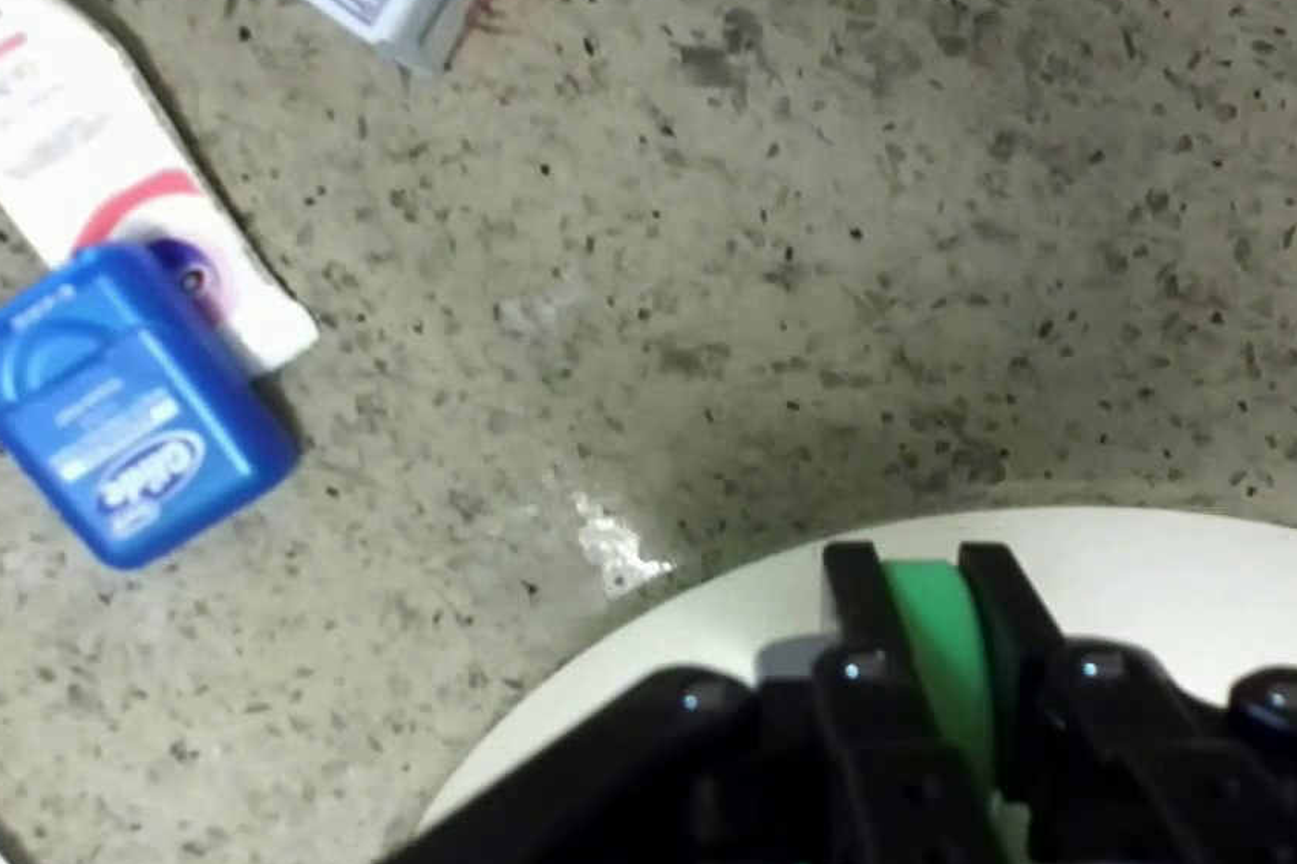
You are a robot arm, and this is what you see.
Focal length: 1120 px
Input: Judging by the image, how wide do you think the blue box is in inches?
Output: 1.6 inches
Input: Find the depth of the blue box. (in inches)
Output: 7.8 inches
